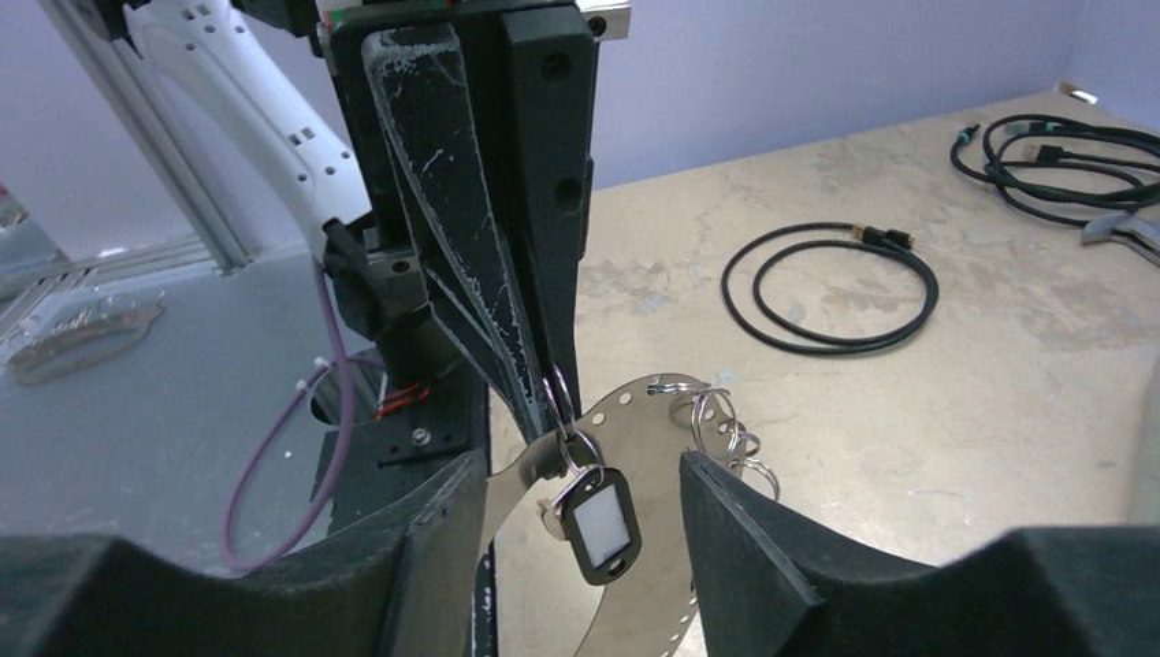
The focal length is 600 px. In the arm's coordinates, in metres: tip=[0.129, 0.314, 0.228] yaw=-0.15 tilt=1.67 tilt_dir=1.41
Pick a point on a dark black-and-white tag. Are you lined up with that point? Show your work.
Dark black-and-white tag: at (601, 524)
Spot straight below the gripper: (603, 515)
Error right in the picture ≈ -0.002 m
Error up in the picture ≈ -0.002 m
Picture right, in the arm's axes = (cos(yaw), sin(yaw)) = (cos(-0.15), sin(-0.15)) = (0.989, -0.149)
Picture up, in the arm's axes = (-sin(yaw), cos(yaw)) = (0.149, 0.989)
Move = error right × picture right + error up × picture up = -0.002 × (0.989, -0.149) + (-0.002) × (0.149, 0.989) = (-0.002, -0.002) m
Goal = tip + move = (0.129, 0.314) + (-0.002, -0.002) = (0.127, 0.312) m
Distance to move = √((-0.002)² + (-0.002)²) = 0.003 m
Lined up (within 0.02 m)? 0.003 < 0.02, so yes
